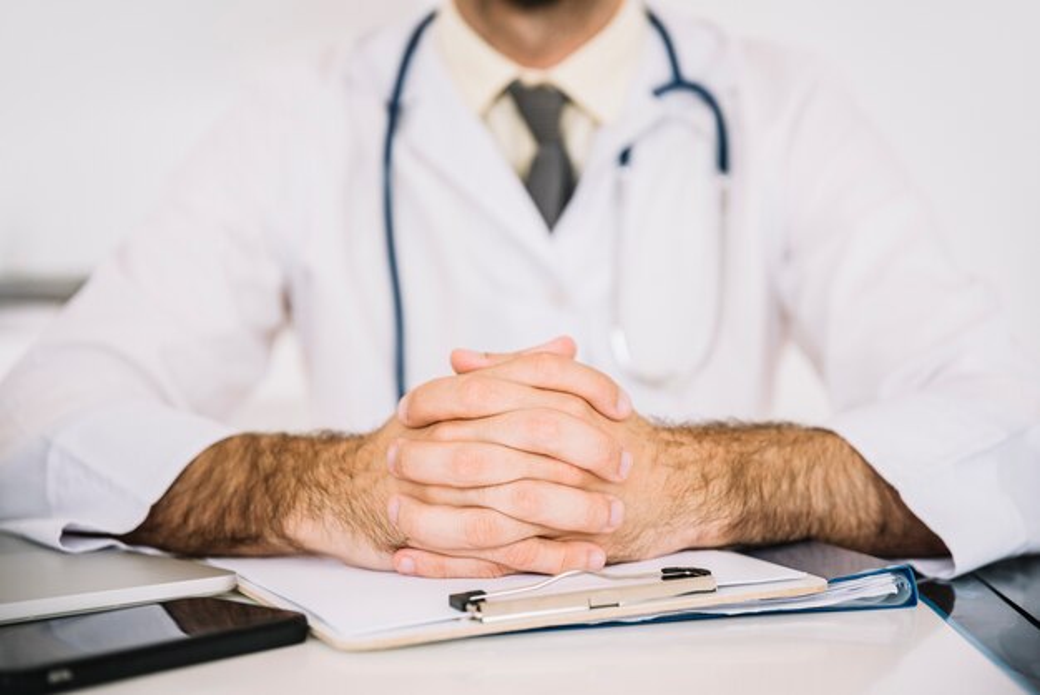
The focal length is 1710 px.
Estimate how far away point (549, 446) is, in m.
0.683
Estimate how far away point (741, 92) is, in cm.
102.7
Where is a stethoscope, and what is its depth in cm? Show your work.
Pixel: (622, 163)
Edges: (386, 220), (728, 173)
Size in pixels = √((728 - 386)² + (220 - 173)²) = 345 px
Actual size ≈ 20.2 cm
Depth = focal length × actual size / size in pixels = 1710 × 20.2 / 345 = 100.1 cm
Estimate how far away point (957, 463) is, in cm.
73.8
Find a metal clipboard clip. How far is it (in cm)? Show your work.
Pixel: (582, 597)
Edges: (452, 607), (711, 577)
Size in pixels = √((711 - 452)² + (607 - 577)²) = 261 px
Actual size ≈ 9.2 cm
Depth = focal length × actual size / size in pixels = 1710 × 9.2 / 261 = 60.3 cm
